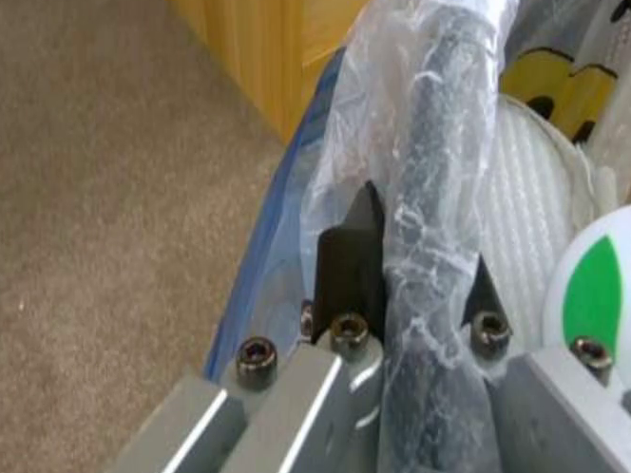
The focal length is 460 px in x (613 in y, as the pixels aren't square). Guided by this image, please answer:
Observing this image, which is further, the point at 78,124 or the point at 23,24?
the point at 23,24

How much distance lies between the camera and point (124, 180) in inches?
21.81

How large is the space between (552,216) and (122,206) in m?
0.501

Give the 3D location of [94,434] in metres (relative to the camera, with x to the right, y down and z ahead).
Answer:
(-0.188, 0.127, 0.410)

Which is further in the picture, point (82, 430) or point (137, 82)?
point (137, 82)

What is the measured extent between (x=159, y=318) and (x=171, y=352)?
0.110ft

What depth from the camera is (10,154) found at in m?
0.570

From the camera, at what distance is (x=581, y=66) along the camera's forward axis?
0.158m

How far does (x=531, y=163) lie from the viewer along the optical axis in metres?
0.125

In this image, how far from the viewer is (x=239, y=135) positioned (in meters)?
0.600

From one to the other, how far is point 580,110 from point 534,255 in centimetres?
6.8

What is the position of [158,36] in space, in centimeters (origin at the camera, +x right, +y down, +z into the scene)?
(-23.2, -22.4, 70.0)

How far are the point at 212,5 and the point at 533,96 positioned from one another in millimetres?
547

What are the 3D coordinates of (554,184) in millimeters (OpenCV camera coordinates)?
(66, -11, 123)

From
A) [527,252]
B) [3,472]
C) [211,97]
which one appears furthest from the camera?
[211,97]

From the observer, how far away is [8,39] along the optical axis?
68.0 centimetres

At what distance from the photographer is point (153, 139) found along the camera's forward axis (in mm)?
593

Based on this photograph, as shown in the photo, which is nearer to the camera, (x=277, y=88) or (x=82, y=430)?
(x=82, y=430)

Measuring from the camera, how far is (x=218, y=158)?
1.900ft

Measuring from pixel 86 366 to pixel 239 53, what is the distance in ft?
1.110

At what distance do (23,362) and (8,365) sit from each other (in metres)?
0.013

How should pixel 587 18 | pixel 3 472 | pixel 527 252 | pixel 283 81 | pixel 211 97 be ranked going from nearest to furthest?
1. pixel 527 252
2. pixel 587 18
3. pixel 3 472
4. pixel 283 81
5. pixel 211 97

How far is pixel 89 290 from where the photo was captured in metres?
0.480
